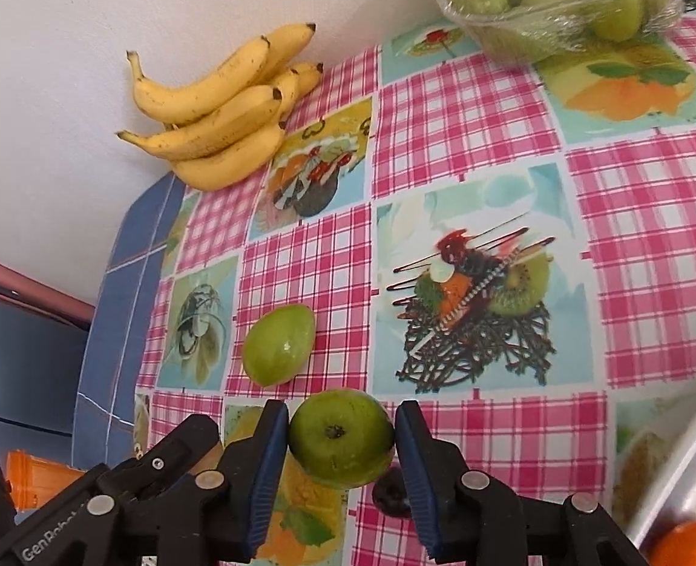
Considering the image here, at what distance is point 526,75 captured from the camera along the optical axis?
0.667ft

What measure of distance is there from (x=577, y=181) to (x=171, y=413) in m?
0.352

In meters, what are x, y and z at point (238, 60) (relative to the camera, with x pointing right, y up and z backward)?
(-0.097, 0.205, -0.285)

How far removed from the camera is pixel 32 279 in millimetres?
1058

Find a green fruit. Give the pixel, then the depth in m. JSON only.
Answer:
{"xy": [340, 444], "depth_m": 0.100}

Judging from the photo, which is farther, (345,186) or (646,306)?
(345,186)

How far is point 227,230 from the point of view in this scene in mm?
336

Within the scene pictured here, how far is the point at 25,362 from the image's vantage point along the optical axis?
3.055 feet

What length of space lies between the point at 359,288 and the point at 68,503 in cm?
18.5

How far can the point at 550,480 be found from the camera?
124mm

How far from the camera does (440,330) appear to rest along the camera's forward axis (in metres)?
0.182

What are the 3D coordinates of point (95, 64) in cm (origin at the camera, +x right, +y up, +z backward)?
(-31.3, 28.6, -32.9)

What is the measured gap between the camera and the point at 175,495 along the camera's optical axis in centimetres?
6.6

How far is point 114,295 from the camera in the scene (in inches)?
19.86

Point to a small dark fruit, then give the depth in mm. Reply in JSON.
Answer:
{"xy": [391, 494], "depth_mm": 143}

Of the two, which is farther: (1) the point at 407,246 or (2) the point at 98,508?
(1) the point at 407,246

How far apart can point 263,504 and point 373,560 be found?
0.402 feet

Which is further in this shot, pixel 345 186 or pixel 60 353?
pixel 60 353

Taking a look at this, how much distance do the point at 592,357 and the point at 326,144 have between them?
0.828 feet
